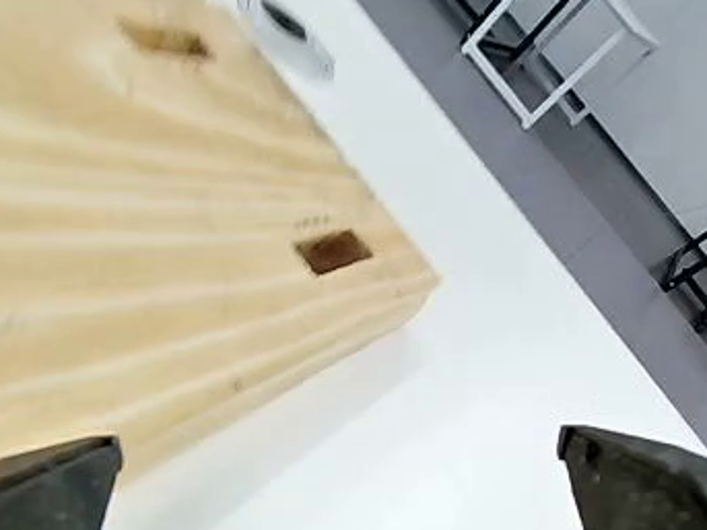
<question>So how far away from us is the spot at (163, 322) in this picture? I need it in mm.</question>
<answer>Roughly 136 mm.</answer>
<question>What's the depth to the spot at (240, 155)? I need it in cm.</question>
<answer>Roughly 20.0 cm.</answer>
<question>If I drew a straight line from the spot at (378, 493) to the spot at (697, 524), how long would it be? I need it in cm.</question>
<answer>Roughly 13.0 cm.</answer>
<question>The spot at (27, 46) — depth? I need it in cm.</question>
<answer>Roughly 16.8 cm.</answer>
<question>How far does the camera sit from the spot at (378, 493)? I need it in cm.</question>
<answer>Roughly 18.1 cm.</answer>
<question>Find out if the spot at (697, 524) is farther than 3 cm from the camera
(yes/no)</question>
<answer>Yes.</answer>
